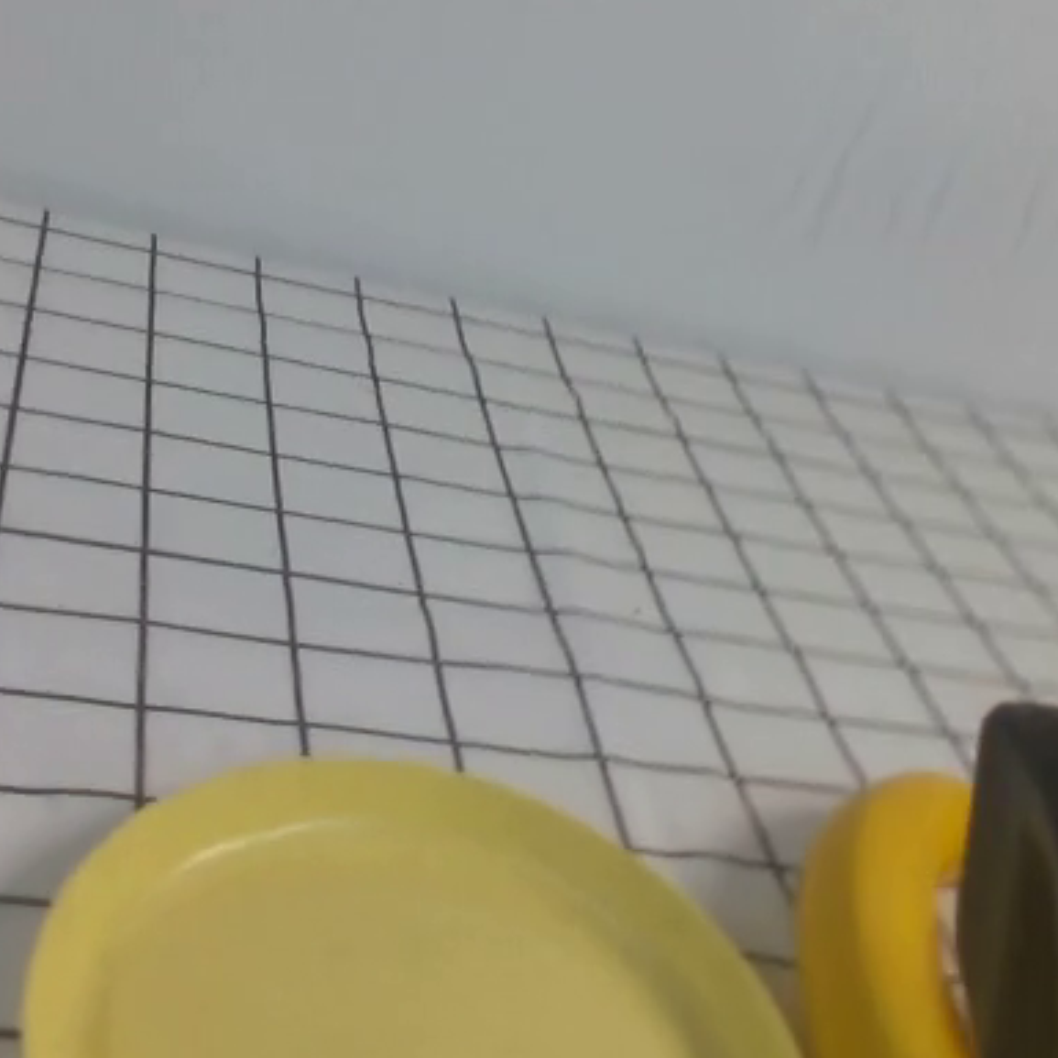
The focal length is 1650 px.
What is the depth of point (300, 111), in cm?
74.9
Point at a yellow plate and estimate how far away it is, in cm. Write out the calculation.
Location: (306, 935)
Endpoints: (39, 937), (724, 937)
Span in the image = 724 - 39 = 685 px
Real span ≈ 17.7 cm
Distance from the camera = focal length * real span / span in the image = 1650 * 17.7 / 685 = 42.6 cm
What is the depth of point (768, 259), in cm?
82.5
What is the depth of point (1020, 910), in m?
0.101
